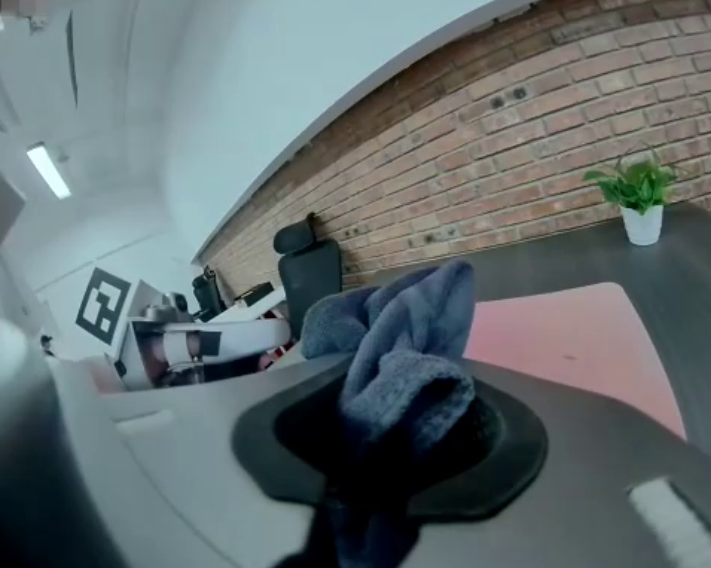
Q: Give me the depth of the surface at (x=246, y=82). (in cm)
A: 80.0 cm.
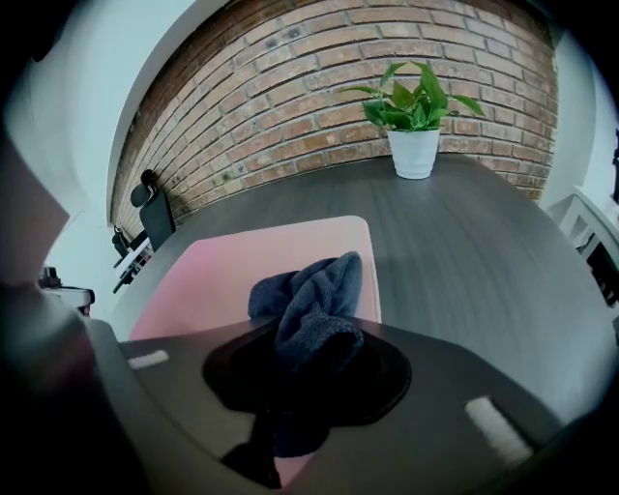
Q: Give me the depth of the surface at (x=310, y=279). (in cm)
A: 11.3 cm.
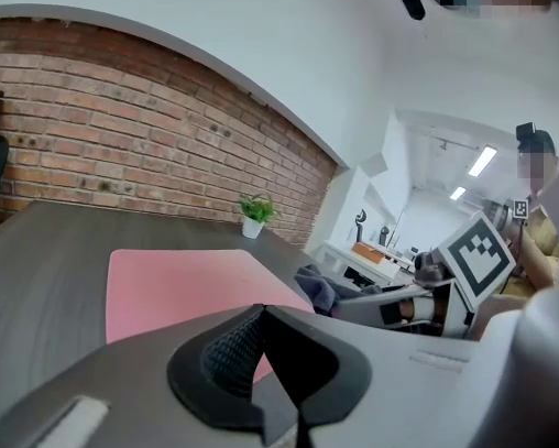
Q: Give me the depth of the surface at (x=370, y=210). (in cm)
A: 264.7 cm.
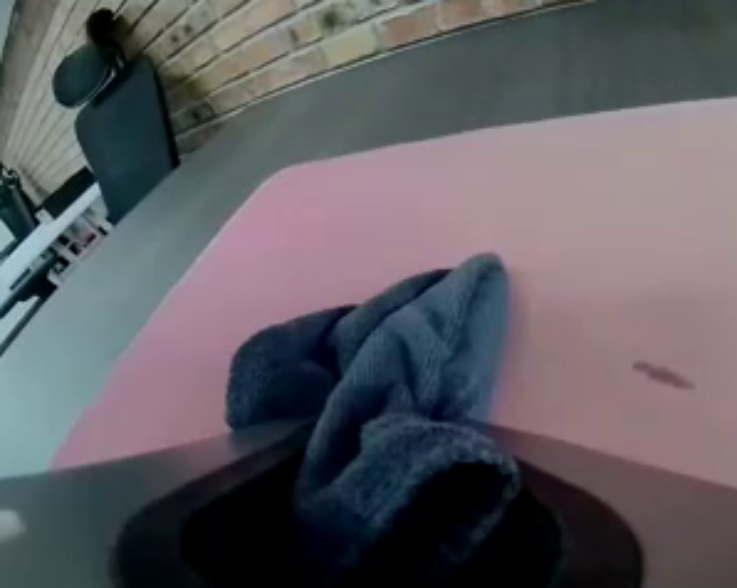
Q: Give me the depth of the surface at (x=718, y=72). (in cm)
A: 16.2 cm.
